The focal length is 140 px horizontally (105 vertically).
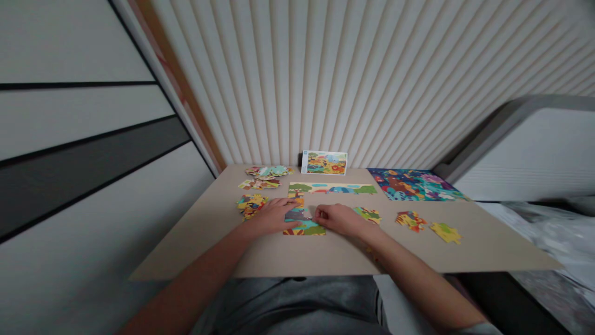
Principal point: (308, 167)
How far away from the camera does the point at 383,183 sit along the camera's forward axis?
21.36 inches

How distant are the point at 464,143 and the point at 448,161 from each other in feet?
0.337

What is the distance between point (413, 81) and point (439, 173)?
0.863 m

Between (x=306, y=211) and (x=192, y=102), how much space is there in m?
0.533

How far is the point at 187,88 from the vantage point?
1.293ft

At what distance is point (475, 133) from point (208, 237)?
89.1 centimetres

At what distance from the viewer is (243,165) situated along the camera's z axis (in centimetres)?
59.5

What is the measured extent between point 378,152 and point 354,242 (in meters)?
0.442

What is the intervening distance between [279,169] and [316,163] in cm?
14.3

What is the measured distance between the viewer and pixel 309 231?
35.6 centimetres

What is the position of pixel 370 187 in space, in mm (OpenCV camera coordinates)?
(220, 92, 513)

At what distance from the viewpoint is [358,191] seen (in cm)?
49.0

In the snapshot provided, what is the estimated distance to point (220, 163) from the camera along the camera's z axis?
23.62 inches

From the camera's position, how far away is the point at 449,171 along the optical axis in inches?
23.07

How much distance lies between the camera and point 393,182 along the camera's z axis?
0.556 meters

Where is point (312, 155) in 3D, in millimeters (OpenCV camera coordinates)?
(15, -64, 558)

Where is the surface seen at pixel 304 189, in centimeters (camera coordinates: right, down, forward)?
(-1.4, 9.6, 48.7)

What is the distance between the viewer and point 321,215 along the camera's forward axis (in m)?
0.379
